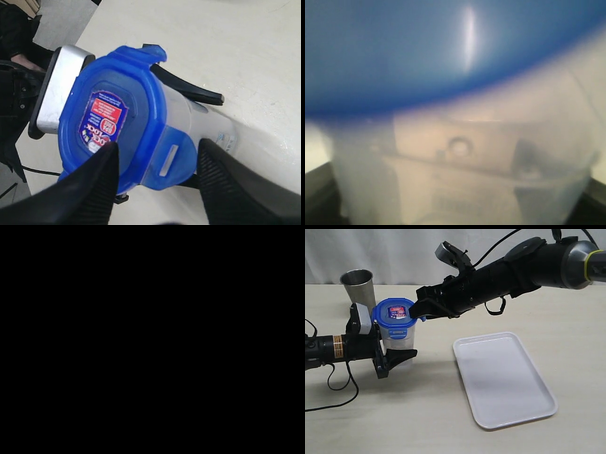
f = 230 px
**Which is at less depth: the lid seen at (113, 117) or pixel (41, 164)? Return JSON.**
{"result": "lid seen at (113, 117)"}

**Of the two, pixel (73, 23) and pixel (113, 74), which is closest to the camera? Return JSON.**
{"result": "pixel (113, 74)"}

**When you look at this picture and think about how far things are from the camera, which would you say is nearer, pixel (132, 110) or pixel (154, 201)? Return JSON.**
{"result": "pixel (132, 110)"}

